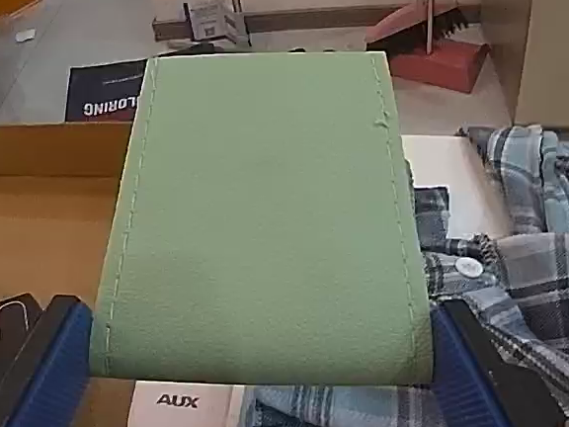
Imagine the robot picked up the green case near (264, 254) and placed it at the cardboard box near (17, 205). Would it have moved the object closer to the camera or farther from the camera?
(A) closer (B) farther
(B)
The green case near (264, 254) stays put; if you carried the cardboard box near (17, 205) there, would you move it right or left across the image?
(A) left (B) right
(B)
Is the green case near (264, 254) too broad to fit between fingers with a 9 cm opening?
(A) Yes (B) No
(B)
